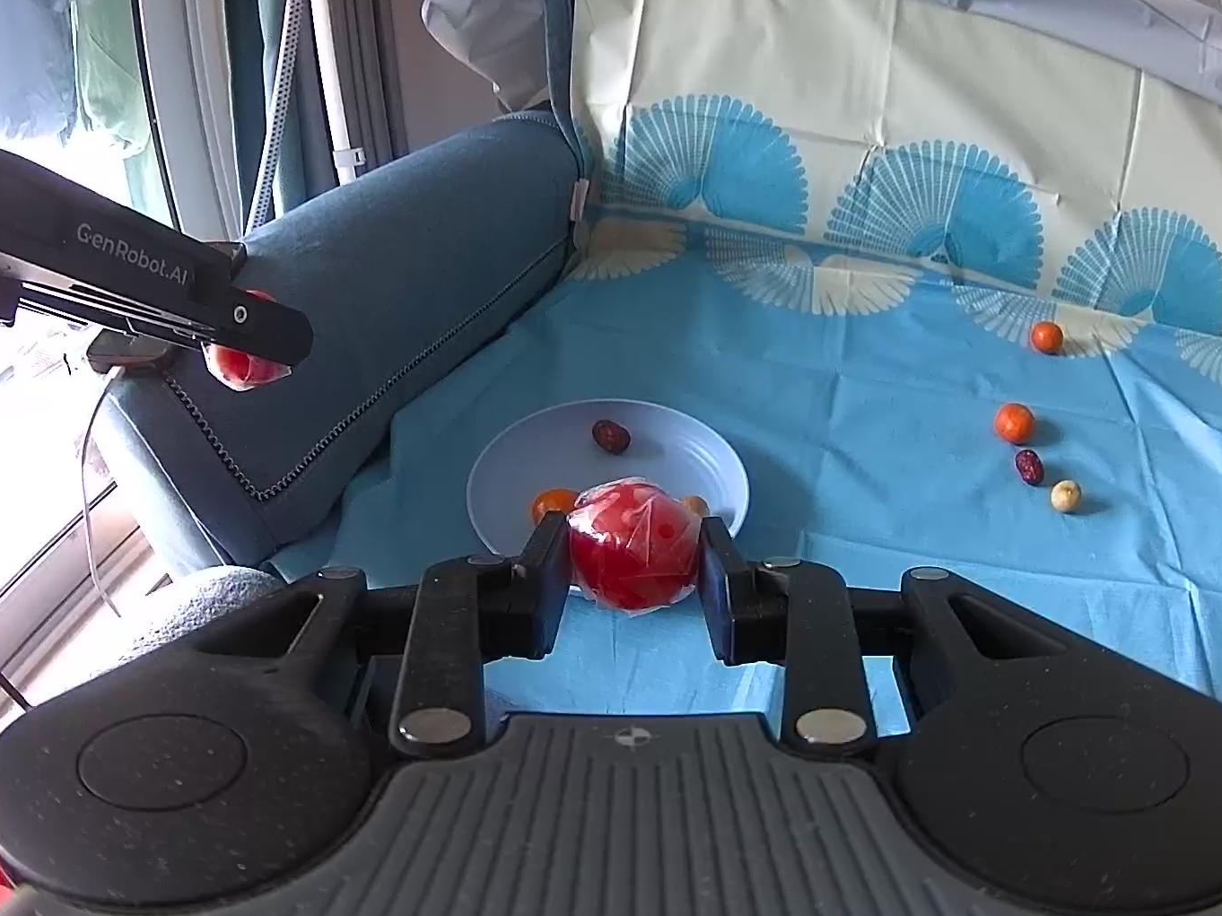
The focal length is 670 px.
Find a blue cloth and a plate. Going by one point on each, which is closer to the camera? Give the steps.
Blue cloth: at (863, 390), depth ≈ 59.0 cm
Plate: at (549, 451), depth ≈ 50.6 cm
Compare the depths: 50.6 < 59.0
Closer to the camera: plate
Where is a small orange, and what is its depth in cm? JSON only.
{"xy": [1012, 423], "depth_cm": 50.8}
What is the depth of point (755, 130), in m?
0.751
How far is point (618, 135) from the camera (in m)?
0.805
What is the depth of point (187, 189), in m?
1.001
